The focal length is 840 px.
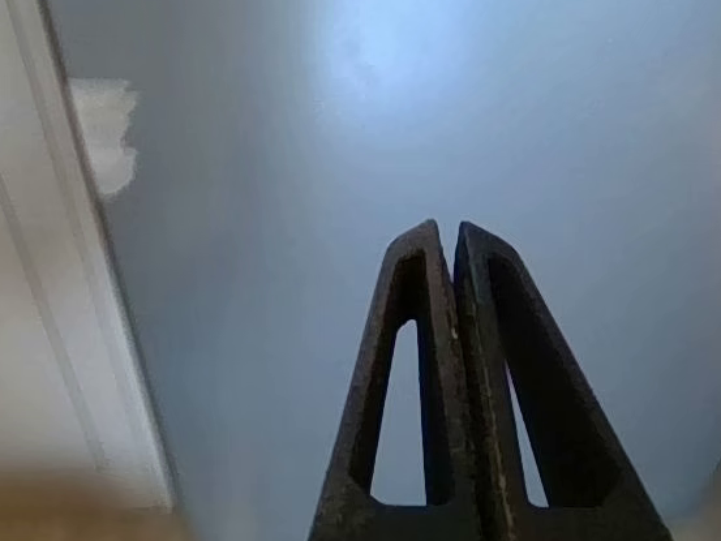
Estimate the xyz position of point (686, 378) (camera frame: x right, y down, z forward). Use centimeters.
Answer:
(32.2, 10.7, 82.0)

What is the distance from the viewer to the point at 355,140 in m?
0.58

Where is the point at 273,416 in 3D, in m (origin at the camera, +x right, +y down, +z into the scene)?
(-0.084, 0.140, 0.805)

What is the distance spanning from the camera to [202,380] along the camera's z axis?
75.1 cm

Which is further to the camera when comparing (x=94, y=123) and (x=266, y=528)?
(x=266, y=528)

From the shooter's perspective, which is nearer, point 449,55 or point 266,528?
point 449,55

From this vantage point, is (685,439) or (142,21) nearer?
(142,21)

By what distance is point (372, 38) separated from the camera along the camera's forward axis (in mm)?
526

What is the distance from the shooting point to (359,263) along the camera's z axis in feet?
2.18

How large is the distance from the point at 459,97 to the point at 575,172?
117mm

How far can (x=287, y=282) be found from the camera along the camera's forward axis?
67.3 centimetres

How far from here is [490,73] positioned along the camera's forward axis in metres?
0.55

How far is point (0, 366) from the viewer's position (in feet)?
2.76

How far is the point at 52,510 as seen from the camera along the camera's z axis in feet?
3.42

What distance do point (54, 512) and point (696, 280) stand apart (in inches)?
31.66

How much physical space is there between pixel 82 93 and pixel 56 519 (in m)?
0.70

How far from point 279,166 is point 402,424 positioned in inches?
12.71

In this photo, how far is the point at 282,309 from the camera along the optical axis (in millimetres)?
695

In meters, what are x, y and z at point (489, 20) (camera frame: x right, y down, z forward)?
(0.080, -0.156, 0.523)

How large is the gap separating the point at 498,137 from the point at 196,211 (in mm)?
223

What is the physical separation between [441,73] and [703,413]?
527mm
